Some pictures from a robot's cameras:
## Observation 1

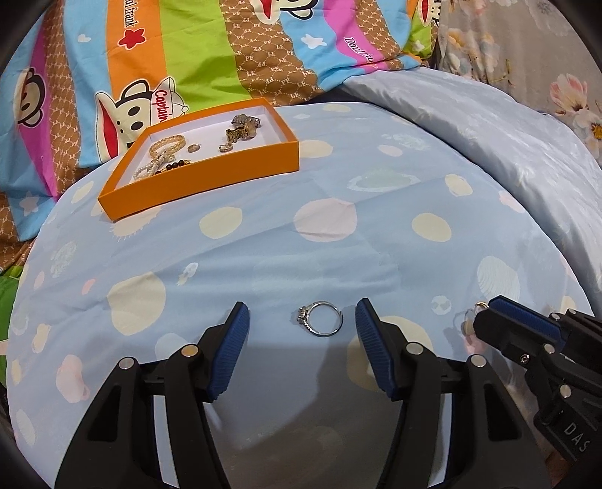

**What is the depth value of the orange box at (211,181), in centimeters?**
About 19.2 centimeters

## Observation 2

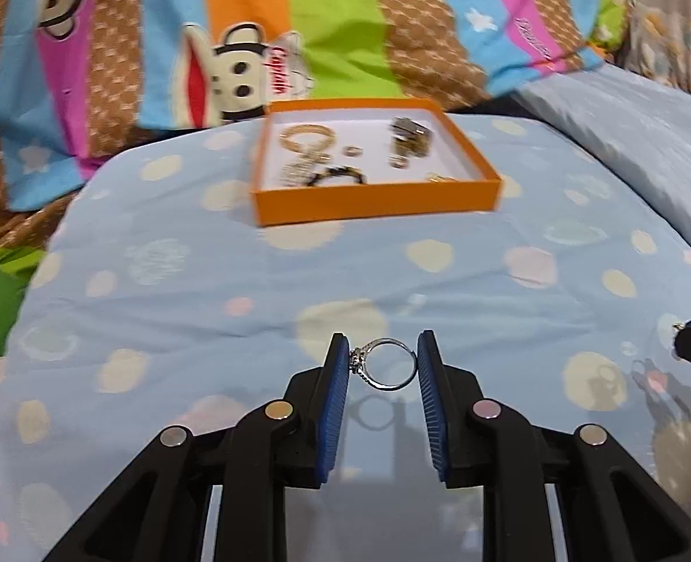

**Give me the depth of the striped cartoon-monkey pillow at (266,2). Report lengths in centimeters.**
About 40.4 centimeters

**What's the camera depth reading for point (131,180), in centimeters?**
About 33.5 centimeters

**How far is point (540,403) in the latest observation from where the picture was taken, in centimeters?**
About 17.4 centimeters

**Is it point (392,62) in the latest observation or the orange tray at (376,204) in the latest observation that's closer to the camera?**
The orange tray at (376,204) in the latest observation

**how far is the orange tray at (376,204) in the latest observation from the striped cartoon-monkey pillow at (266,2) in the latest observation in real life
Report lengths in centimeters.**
About 40.5 centimeters

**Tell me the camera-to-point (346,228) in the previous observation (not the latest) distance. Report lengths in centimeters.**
About 16.2 centimeters

